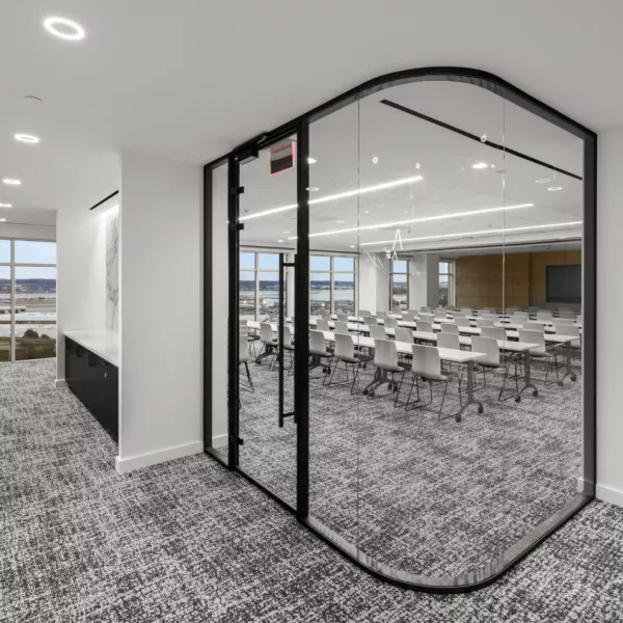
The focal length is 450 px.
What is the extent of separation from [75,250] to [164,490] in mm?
5059

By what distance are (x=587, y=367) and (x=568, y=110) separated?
5.64ft

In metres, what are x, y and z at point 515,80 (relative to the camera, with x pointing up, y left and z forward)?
(1.21, -1.07, 2.36)

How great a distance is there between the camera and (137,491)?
331cm

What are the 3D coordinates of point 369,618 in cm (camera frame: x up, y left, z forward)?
(-138, -26, 203)

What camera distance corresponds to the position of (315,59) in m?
2.15

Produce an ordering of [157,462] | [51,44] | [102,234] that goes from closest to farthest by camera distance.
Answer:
[51,44], [157,462], [102,234]

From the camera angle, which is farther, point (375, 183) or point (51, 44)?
point (375, 183)

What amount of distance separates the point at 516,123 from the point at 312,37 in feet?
5.38

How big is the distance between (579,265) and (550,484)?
5.11 feet

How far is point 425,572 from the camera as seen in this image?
2.35 meters

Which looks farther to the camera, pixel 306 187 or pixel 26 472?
pixel 26 472

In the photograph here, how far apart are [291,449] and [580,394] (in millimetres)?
2149

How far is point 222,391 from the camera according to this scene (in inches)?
159

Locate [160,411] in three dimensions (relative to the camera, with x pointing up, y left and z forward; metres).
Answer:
(-0.86, 1.30, 3.87)

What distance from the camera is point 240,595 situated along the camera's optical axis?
219 cm

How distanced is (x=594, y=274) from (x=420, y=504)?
1.98 metres

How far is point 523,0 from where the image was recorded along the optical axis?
65.1 inches

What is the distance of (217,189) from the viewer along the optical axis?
3.99 m

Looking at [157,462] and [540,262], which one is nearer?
[540,262]

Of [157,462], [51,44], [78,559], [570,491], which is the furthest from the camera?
[157,462]

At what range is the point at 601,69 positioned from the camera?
219 cm

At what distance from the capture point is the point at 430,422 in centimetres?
285
